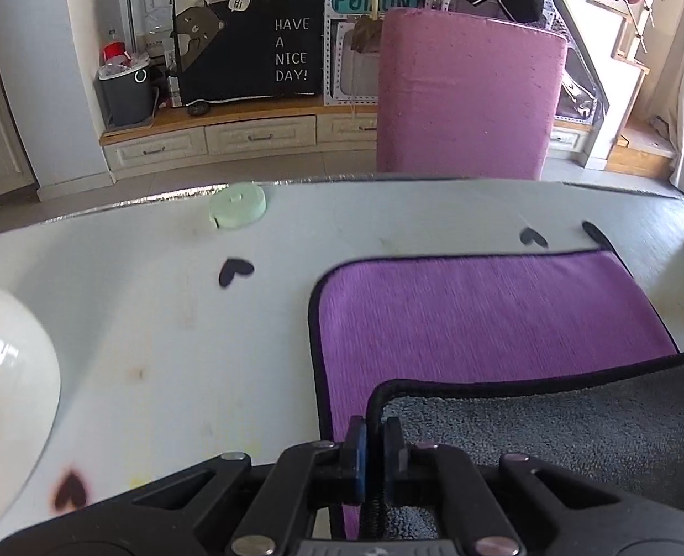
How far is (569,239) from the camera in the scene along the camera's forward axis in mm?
345

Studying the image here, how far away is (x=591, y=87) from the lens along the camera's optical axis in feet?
5.249

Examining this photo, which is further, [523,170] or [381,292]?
[523,170]

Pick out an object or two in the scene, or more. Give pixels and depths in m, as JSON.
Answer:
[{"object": "bench", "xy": [156, 324], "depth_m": 0.270}, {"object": "towel", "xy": [487, 314], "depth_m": 0.274}, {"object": "green lid", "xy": [237, 205], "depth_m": 0.338}]

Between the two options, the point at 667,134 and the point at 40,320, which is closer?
the point at 40,320

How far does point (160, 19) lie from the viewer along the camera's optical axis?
1602 mm

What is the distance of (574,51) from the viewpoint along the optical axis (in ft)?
4.793

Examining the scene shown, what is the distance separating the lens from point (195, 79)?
5.075ft

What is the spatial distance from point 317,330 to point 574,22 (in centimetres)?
188.6

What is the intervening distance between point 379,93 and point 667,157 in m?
1.881

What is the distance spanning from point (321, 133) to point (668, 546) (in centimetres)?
182.6

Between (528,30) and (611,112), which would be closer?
(528,30)

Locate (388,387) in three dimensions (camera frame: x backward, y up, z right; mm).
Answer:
(-206, -56, 24)

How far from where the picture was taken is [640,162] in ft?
6.245

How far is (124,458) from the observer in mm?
202

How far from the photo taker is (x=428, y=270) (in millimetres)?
302

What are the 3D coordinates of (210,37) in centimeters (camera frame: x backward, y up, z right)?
(-142.1, 99.2, -54.6)

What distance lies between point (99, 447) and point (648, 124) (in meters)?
3.126
